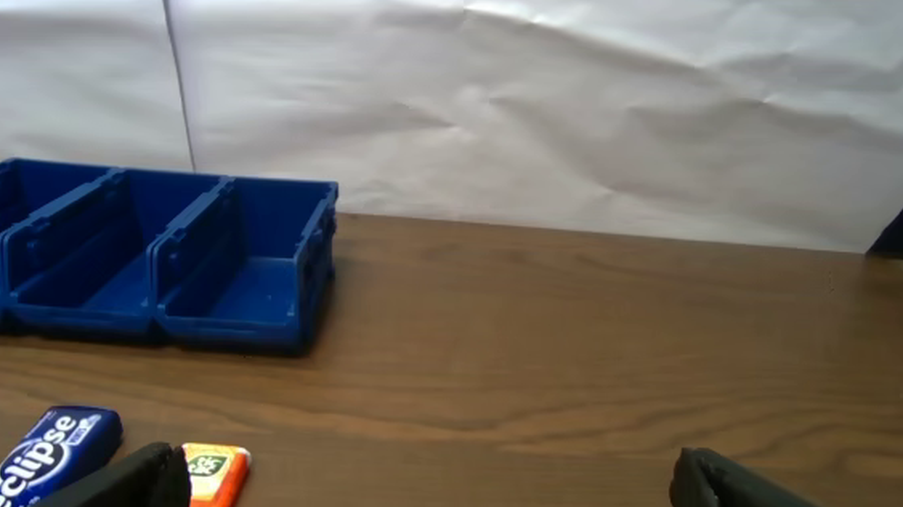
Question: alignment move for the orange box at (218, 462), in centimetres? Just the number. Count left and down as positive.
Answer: (+11.7, +13.8)

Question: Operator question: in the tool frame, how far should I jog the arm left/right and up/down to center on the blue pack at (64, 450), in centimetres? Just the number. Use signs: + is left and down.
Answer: (+19.2, +12.5)

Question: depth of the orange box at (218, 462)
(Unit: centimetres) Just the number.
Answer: 27.7

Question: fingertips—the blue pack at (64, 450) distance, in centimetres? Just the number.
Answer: 25.8

